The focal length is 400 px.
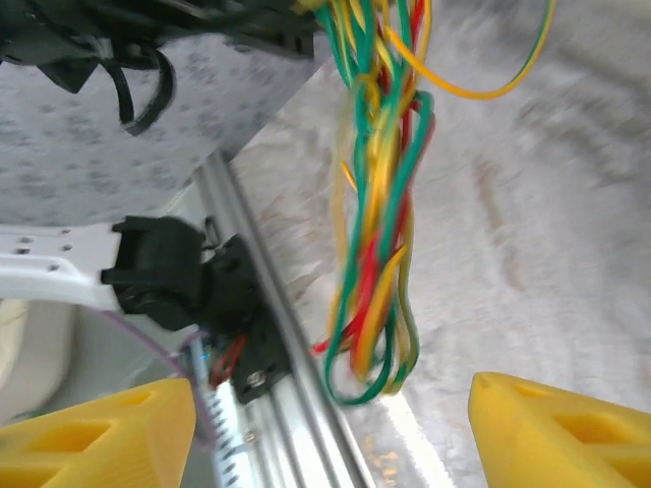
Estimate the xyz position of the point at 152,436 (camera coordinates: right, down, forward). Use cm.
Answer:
(-3.3, 3.6, 7.4)

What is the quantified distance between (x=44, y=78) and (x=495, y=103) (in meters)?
0.518

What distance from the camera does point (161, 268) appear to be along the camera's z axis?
0.323 meters

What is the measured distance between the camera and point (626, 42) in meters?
0.297

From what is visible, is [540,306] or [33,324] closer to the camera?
[540,306]

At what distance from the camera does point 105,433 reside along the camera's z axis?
0.068 meters

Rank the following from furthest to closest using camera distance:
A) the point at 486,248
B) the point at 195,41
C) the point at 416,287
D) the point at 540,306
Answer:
the point at 195,41 > the point at 416,287 > the point at 486,248 > the point at 540,306

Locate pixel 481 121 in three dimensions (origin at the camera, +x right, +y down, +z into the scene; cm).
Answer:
(13.6, -10.9, 34.8)

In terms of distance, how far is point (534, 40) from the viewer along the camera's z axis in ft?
1.140

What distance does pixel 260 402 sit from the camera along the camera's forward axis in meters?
0.373

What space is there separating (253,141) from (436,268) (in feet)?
1.194

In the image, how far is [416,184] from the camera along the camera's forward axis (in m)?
0.363

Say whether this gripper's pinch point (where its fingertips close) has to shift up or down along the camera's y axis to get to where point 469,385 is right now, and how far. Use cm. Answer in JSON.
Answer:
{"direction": "down", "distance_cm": 6.0}

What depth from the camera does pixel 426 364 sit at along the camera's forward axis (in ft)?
0.957

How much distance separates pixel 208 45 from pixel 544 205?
0.473 metres

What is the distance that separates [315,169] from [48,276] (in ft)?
0.919

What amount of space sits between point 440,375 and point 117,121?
534mm

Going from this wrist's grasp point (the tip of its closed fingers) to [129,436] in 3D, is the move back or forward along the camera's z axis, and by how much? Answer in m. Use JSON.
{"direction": "back", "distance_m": 0.027}

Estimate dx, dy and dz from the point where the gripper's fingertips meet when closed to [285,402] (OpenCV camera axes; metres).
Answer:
(-0.038, 0.106, 0.262)

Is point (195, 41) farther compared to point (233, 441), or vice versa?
point (195, 41)

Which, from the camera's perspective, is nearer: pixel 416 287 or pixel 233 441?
pixel 416 287

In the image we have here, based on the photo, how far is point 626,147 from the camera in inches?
10.52

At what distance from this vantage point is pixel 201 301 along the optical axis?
1.156 feet

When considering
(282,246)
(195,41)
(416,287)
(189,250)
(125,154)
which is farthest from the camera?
(125,154)

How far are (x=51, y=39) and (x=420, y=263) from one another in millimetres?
272

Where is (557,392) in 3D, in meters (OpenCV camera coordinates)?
(0.046, 0.029, 0.078)

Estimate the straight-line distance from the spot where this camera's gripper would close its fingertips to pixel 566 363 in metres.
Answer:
0.209
